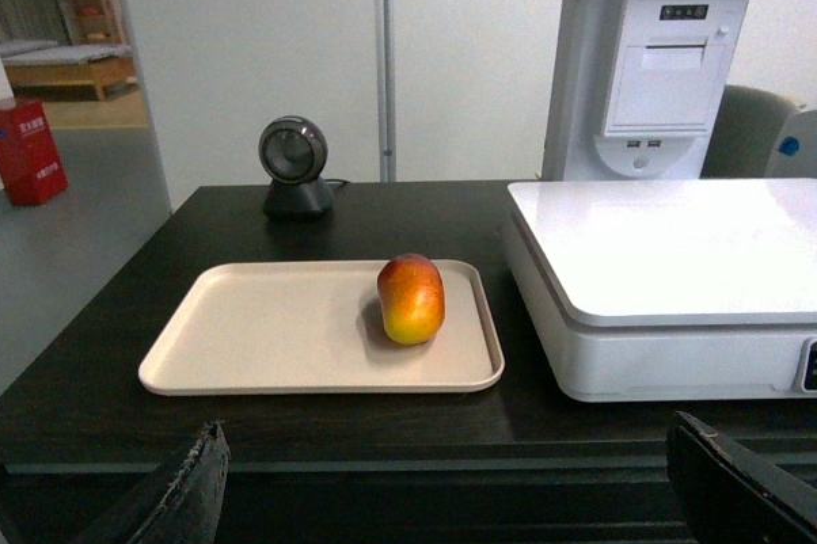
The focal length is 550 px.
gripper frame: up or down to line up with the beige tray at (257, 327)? Down
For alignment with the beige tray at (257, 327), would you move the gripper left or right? Left
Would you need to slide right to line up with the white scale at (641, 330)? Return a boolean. True
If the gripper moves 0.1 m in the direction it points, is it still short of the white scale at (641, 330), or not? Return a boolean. True
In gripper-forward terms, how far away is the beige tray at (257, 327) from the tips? 362 mm
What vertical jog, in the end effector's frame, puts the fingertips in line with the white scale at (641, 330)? Down by 132 mm
